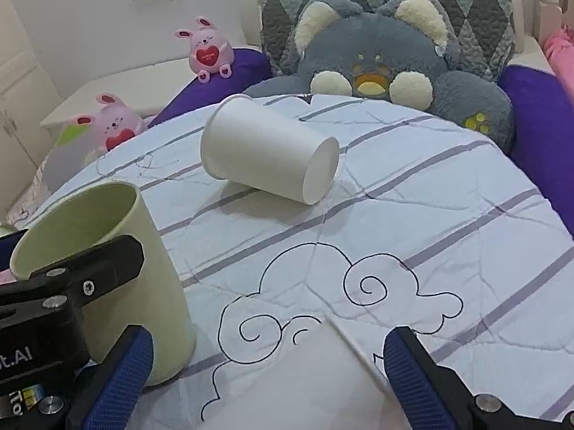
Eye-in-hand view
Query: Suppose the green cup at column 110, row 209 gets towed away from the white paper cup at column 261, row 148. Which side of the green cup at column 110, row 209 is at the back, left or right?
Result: right
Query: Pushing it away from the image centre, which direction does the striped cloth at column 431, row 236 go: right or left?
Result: right
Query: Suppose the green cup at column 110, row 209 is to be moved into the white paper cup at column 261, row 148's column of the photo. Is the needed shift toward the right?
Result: yes
